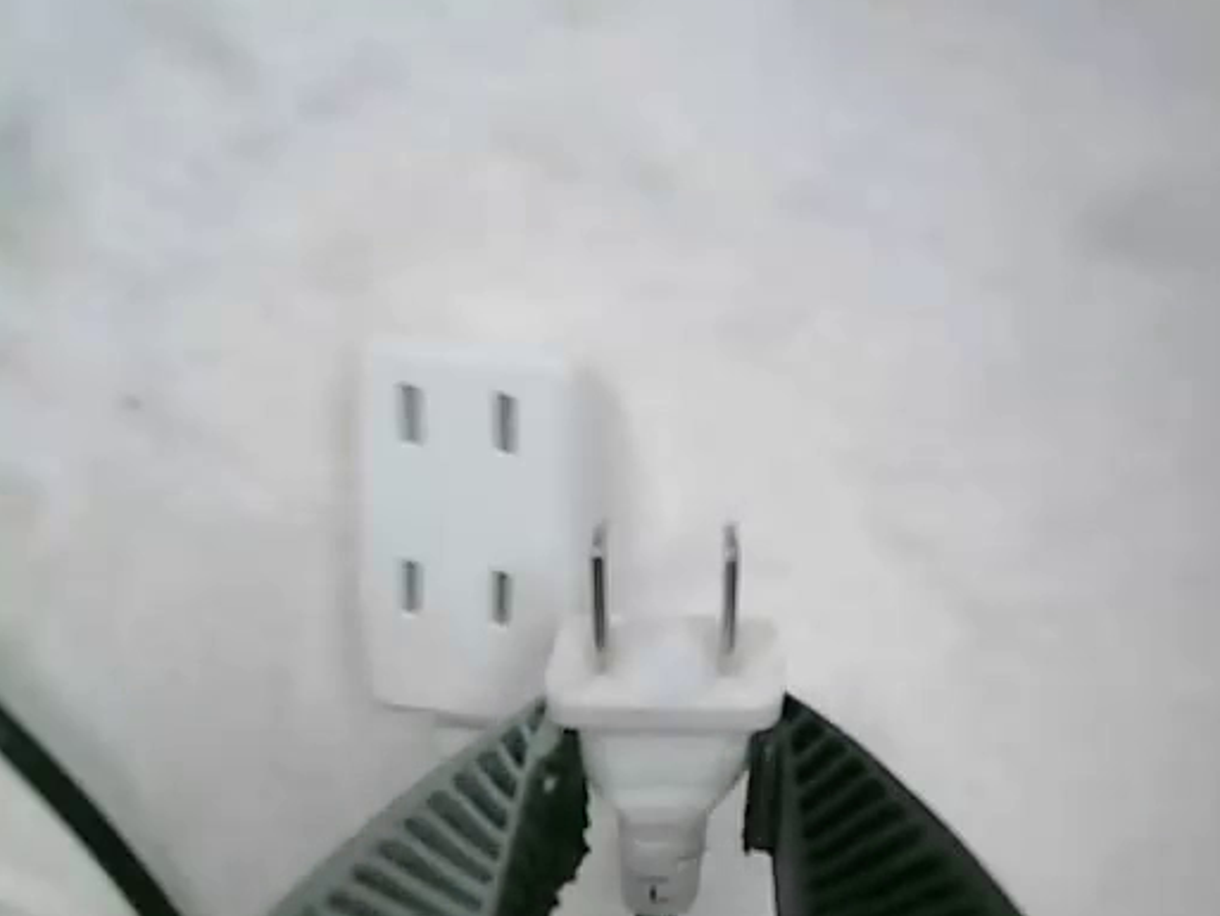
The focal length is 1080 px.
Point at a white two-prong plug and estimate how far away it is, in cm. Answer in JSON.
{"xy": [659, 679], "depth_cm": 12.1}
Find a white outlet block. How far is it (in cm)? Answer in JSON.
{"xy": [469, 522], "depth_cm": 15.6}
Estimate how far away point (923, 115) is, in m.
0.132
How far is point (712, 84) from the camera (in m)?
0.133
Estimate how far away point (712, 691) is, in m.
0.120
